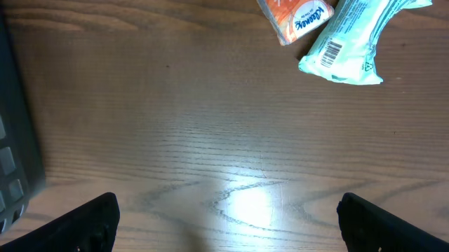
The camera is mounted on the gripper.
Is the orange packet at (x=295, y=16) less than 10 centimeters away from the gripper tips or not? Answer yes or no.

no

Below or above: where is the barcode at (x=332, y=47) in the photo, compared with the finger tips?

above

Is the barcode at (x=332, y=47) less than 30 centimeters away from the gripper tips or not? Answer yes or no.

yes

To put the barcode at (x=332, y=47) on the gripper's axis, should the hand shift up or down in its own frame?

up

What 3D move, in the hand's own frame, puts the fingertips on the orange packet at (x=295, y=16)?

6.4 centimeters right, then 7.2 centimeters up, then 16.0 centimeters forward

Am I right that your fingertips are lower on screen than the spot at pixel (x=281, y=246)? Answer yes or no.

no

